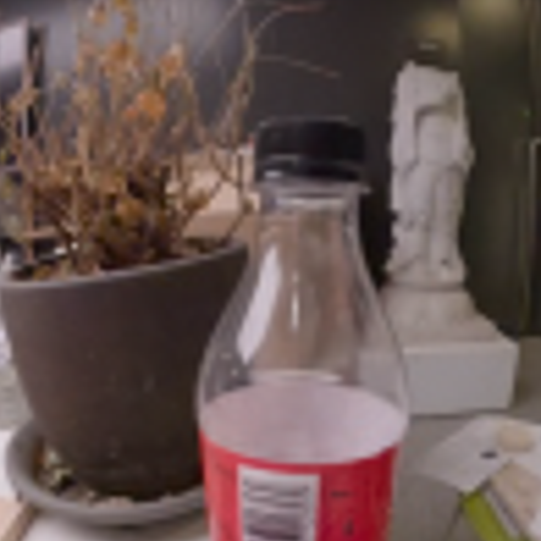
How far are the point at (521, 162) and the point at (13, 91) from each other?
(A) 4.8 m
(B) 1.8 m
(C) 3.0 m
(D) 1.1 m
(C) 3.0 m
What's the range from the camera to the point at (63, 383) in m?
0.3 m.
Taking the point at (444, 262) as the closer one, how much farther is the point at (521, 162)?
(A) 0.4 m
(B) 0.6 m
(B) 0.6 m
